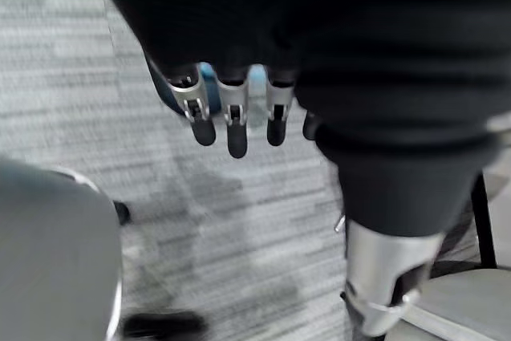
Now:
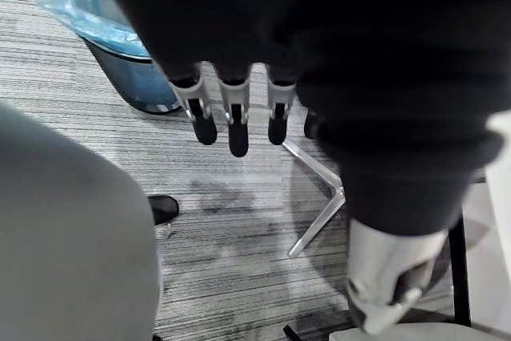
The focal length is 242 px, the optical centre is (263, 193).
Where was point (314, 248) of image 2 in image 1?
hidden
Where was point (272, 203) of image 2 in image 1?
[314, 185]
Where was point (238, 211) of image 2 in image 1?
[287, 197]
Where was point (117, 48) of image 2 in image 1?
hidden
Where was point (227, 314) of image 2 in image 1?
[292, 290]
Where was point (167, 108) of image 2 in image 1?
hidden
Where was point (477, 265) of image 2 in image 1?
[500, 214]
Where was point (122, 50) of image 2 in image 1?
hidden
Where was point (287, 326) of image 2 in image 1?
[343, 293]
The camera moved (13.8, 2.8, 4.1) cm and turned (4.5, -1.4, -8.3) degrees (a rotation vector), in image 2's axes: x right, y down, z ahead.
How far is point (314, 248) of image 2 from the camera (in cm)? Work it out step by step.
Same point in image 1: hidden, so can't triangulate
Depth by eye ≈ 67.8 cm
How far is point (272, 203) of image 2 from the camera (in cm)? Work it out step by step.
Same point in image 1: (314, 185)
Lens distortion: small
Without the rotation = (314, 185) rotated by (-4.5, 1.4, 8.3) degrees = (320, 212)
Shift in x = 320 − 272 = 48 px
Pixels from centre = 320 − 263 = 57 px
Depth = (focal length × move right − pixels from centre × move ahead) / shift = (242 × 13.8 − 57 × 4.1) / 48 = (3339.6 − 233.7) / 48 = 3105.9 / 48 = 64.7 cm
